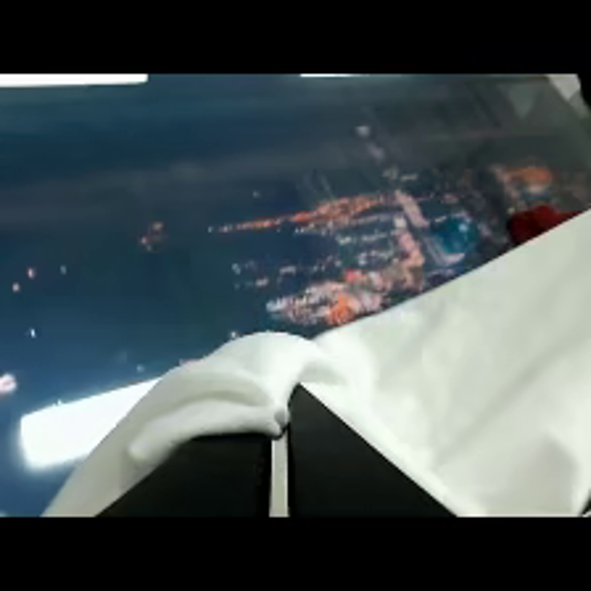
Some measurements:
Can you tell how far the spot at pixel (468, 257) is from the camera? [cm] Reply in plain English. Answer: It's 80.1 cm away.
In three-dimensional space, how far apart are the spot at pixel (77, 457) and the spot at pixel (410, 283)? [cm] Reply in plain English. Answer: Just about 42.0 cm.
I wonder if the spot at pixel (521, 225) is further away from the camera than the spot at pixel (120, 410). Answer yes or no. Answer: yes
